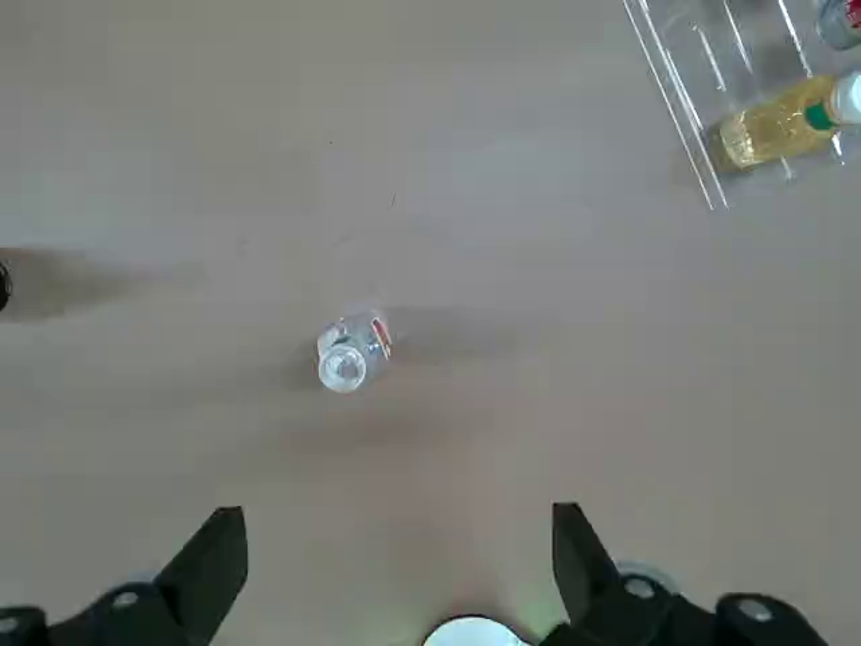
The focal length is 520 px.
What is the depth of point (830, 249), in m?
0.62
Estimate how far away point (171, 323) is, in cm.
65.1
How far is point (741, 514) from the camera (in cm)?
66.9
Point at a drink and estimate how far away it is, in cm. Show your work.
Position in the image: (799, 121)
Endpoints: (777, 96), (804, 152)
Span in the image = √((804 − 777)² + (152 − 96)²) = 62 px
Actual span ≈ 6.2 cm
Distance from the camera = focal length × actual span / span in the image = 520 × 6.2 / 62 = 52.0 cm
